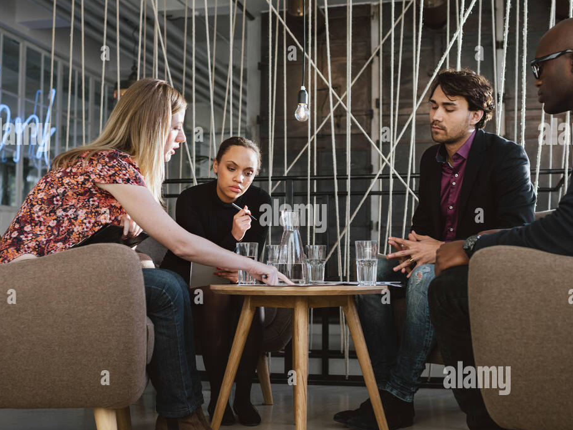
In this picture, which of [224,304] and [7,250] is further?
[224,304]

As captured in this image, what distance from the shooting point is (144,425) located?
7.24ft

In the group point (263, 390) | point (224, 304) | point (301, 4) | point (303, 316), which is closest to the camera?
point (303, 316)

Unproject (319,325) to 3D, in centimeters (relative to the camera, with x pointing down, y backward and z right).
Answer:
(88, -515, 26)

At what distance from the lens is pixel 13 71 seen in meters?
6.67

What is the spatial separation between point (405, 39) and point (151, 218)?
4.97 meters

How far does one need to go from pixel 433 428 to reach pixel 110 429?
3.70 feet

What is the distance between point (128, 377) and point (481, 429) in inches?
32.3

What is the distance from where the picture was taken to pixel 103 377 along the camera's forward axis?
1.49 metres

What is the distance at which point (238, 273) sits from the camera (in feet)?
6.64

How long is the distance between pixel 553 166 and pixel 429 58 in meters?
1.49

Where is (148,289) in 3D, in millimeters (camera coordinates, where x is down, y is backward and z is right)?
(190, -1664, -352)

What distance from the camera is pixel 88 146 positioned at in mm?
1792

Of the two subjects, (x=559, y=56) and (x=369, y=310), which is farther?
(x=369, y=310)

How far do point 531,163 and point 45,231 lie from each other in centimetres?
456

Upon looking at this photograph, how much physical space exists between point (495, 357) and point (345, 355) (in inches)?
71.2

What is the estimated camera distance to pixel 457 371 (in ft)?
4.96

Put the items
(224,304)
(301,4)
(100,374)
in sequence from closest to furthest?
(100,374)
(224,304)
(301,4)

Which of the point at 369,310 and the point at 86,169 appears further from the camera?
the point at 369,310

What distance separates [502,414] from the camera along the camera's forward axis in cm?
125

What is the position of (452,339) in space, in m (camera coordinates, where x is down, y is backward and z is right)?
(0.29, -1.50, 0.39)

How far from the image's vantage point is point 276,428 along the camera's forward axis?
2.15m

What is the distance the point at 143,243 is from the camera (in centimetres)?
265
